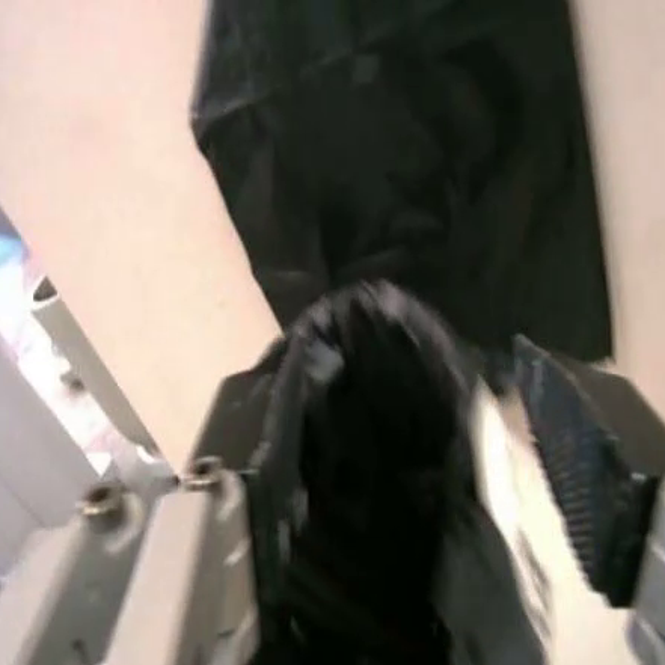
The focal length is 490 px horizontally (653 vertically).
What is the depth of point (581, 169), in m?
0.34
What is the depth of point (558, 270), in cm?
38.2
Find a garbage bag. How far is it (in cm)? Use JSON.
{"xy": [397, 142], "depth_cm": 37.2}
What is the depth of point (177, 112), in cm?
46.6
